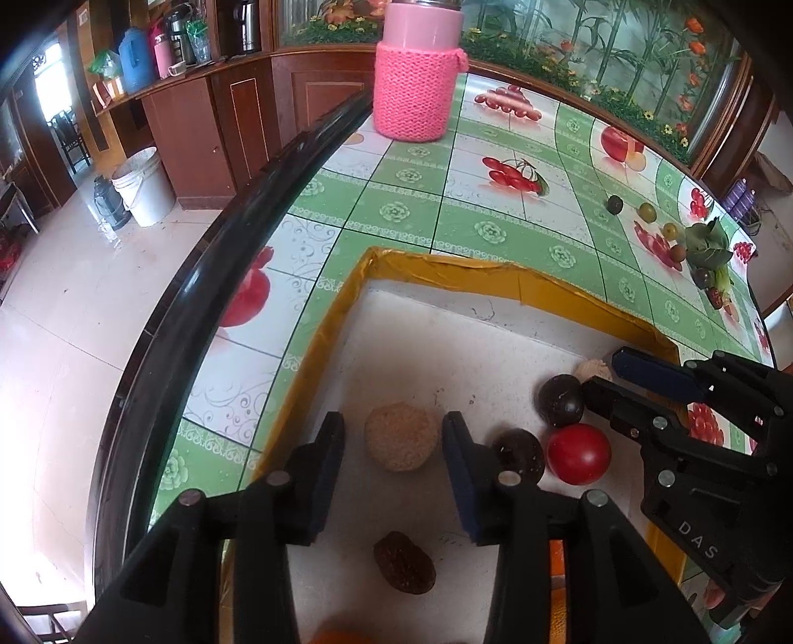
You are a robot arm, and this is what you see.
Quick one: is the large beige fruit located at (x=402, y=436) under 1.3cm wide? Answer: no
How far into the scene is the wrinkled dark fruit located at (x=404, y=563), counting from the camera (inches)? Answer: about 4in
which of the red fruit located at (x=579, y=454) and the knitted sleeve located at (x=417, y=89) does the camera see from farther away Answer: the knitted sleeve
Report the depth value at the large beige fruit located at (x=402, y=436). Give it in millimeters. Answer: about 113mm
